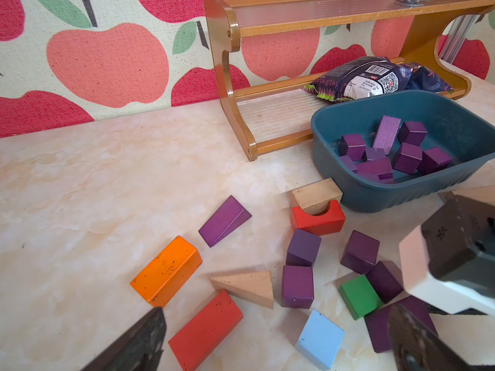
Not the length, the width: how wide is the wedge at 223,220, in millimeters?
31 mm
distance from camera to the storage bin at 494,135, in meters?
0.298 m
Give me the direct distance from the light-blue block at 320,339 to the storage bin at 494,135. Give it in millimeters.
341 mm
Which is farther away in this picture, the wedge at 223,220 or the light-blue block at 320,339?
The wedge
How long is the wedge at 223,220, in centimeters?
5.9 cm
